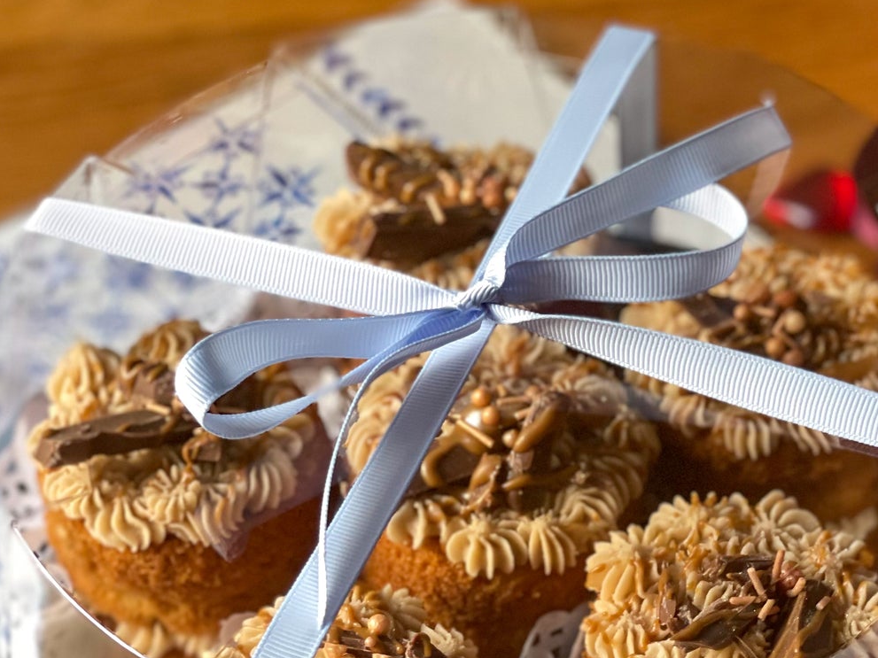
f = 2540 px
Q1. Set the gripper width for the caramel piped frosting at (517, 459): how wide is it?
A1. ~6.4 cm

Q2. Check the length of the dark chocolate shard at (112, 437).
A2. ~3.4 cm

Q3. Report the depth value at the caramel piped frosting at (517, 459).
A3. ~52.8 cm

